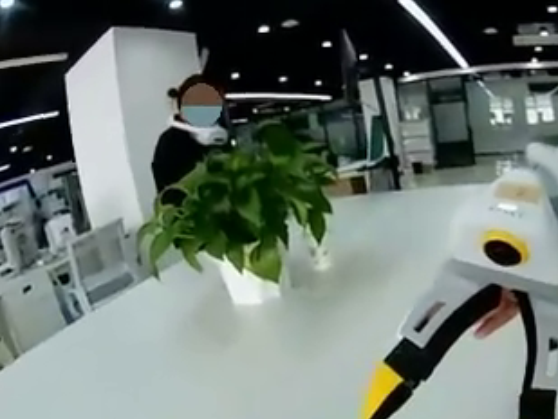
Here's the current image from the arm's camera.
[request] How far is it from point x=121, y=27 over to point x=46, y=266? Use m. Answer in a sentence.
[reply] The direct distance between point x=121, y=27 and point x=46, y=266 works out to 2.18 m.
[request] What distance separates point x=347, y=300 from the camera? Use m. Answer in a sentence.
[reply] Along the camera's viewing axis, point x=347, y=300 is 0.66 m out.
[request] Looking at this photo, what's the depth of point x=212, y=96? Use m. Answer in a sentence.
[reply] Point x=212, y=96 appears at a camera distance of 1.65 m.
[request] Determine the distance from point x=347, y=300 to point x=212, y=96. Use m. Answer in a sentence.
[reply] The real-world distance between point x=347, y=300 and point x=212, y=96 is approximately 1.27 m.
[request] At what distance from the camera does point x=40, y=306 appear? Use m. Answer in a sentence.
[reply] Relative to the camera, point x=40, y=306 sits at a depth of 2.17 m.
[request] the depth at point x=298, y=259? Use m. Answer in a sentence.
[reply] From the viewpoint of this photo, point x=298, y=259 is 1.00 m away.
